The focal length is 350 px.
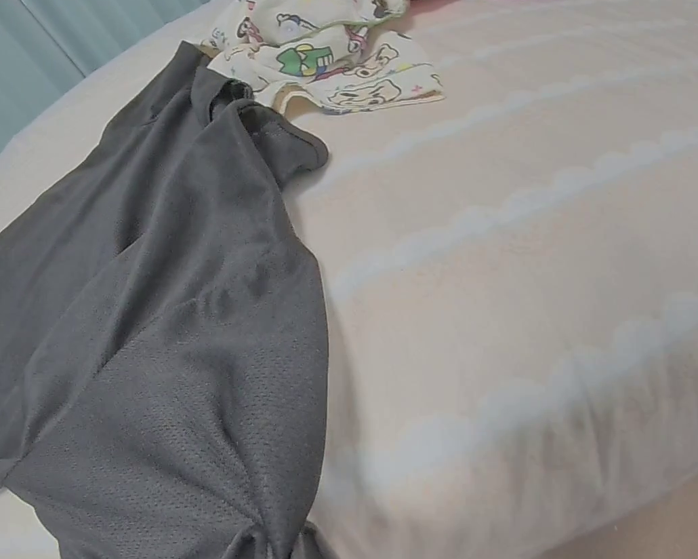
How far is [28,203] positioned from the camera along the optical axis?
36.7 cm

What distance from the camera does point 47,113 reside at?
0.865 metres

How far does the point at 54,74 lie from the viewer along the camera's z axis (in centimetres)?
110.8

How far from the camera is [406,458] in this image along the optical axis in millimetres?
107

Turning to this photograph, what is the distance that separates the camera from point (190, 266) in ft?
0.557

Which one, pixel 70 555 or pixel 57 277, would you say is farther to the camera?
pixel 57 277

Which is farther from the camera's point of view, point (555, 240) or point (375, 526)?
point (555, 240)

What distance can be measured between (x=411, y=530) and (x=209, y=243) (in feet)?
0.517

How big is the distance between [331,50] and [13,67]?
5.756 feet

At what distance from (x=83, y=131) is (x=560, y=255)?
0.653 meters

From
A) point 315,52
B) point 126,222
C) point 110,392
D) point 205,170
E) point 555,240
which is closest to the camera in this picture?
point 110,392

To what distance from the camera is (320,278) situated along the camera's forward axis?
6.05 inches

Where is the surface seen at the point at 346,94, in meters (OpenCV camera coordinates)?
(0.002, -0.138, 0.257)

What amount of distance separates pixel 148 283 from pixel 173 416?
8.6cm

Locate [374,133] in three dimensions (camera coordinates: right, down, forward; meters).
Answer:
(0.018, -0.091, 0.221)

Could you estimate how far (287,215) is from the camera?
0.572 ft

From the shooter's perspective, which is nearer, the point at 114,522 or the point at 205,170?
the point at 114,522

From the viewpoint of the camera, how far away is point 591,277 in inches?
5.24

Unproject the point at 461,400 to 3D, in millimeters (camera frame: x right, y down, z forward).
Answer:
(40, 39, 115)

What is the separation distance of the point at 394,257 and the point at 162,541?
148 mm

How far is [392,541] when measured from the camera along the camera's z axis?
0.329 feet

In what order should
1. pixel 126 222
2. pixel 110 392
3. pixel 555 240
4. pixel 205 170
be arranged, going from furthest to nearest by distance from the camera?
pixel 126 222, pixel 205 170, pixel 555 240, pixel 110 392

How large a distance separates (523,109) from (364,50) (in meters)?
0.149
